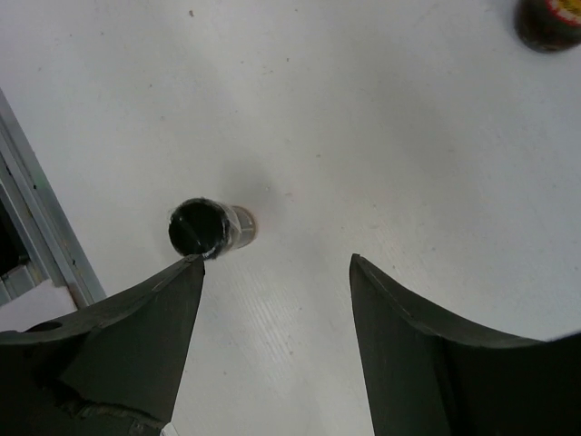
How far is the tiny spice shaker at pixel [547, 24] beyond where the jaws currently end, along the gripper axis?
21.8 centimeters
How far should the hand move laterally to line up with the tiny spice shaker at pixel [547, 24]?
20.9 centimeters right
